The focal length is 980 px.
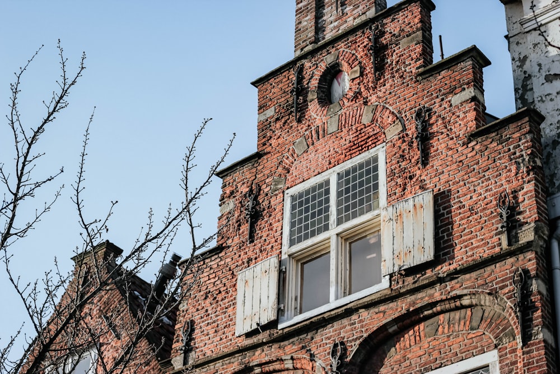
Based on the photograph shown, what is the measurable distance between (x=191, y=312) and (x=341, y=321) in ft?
9.08

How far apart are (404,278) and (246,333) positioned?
2365 millimetres

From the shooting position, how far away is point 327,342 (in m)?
11.5

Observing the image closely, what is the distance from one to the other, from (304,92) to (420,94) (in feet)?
7.28

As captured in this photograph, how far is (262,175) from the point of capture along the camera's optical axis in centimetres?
1401

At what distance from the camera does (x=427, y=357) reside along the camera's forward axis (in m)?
10.6

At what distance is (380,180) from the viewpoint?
1234 cm

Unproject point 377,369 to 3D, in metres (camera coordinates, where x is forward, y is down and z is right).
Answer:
(11.01, 2.05, 1.10)

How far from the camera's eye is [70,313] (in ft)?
32.0

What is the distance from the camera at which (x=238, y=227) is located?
45.1 feet

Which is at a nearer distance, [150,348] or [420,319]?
[420,319]

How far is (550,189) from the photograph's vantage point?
11.1m

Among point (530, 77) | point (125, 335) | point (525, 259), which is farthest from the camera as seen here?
point (125, 335)

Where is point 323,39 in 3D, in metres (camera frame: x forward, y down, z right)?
(14.91, -2.24, 0.67)

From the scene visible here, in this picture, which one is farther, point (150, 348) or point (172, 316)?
point (172, 316)

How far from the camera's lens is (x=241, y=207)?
13922 millimetres

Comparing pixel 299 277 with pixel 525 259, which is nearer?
pixel 525 259

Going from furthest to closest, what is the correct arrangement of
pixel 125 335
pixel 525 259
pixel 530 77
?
pixel 125 335 > pixel 530 77 > pixel 525 259

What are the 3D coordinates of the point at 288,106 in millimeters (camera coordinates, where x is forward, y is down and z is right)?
(14367, -1183, 127)

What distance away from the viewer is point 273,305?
12.4m

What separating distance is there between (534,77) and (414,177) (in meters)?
2.04

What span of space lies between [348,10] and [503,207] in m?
5.17

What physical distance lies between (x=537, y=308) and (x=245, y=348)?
13.0 feet
